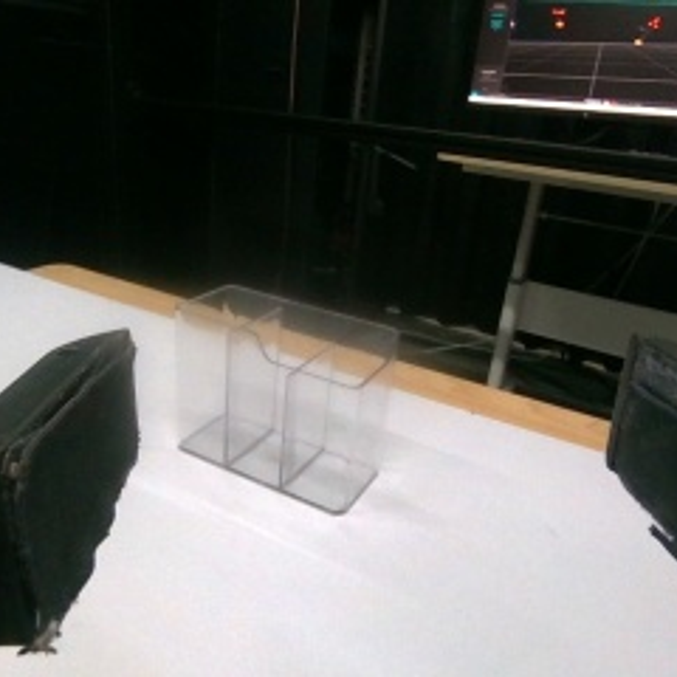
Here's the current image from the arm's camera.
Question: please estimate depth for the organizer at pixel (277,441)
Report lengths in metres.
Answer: Around 0.364 m.

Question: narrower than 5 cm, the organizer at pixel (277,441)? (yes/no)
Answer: no

